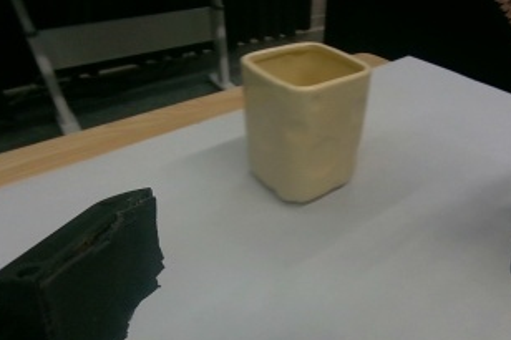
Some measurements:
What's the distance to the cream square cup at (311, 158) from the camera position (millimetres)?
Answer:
Roughly 281 millimetres from the viewpoint.
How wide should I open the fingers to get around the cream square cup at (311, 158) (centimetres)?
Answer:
Looks like 9.7 centimetres.
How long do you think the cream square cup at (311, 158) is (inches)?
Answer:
5.4 inches.
